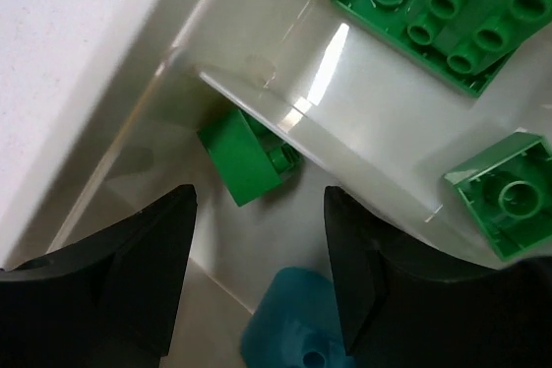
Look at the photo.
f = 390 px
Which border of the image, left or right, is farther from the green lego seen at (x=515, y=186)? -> left
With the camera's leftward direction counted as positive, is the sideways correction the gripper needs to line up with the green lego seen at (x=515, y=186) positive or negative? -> negative
